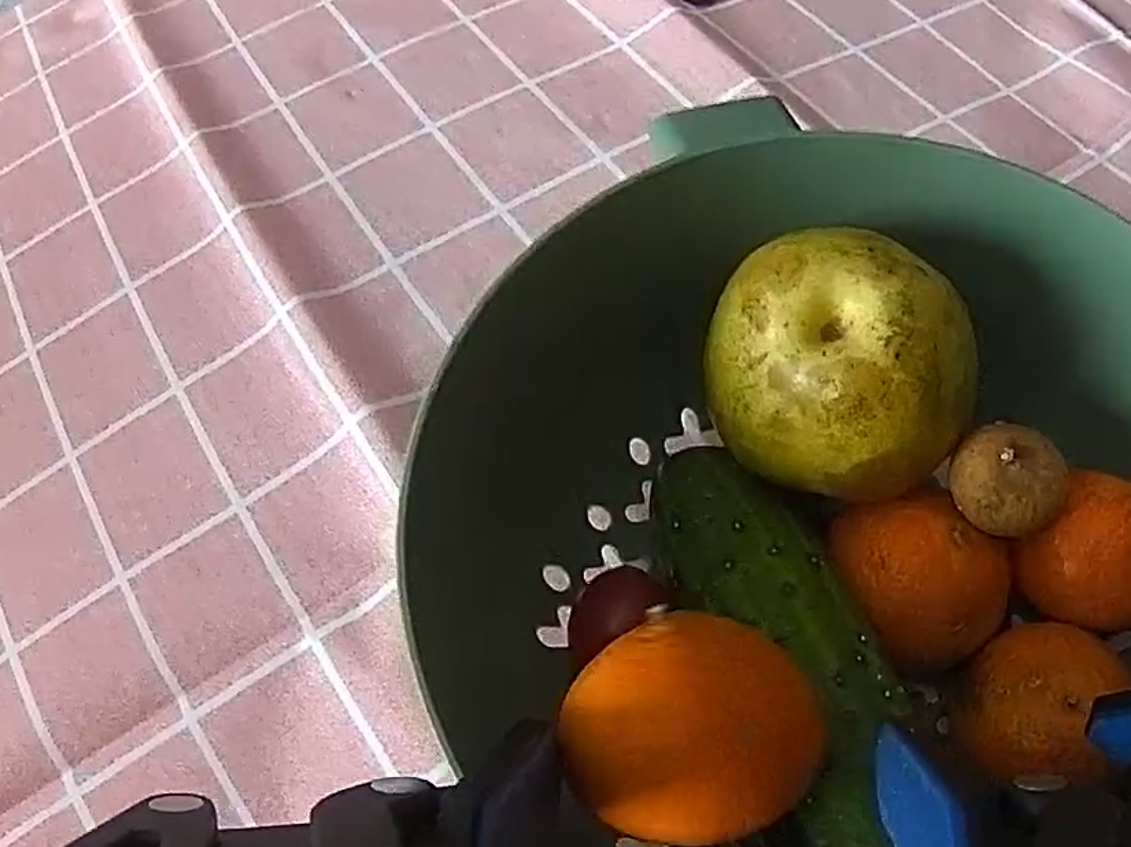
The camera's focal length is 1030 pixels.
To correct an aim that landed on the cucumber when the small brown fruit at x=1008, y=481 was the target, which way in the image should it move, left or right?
right

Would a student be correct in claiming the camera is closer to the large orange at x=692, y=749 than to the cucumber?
yes

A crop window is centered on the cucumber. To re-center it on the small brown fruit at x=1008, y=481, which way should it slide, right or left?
right

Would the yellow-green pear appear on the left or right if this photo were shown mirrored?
left

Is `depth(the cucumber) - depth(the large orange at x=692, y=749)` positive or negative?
positive

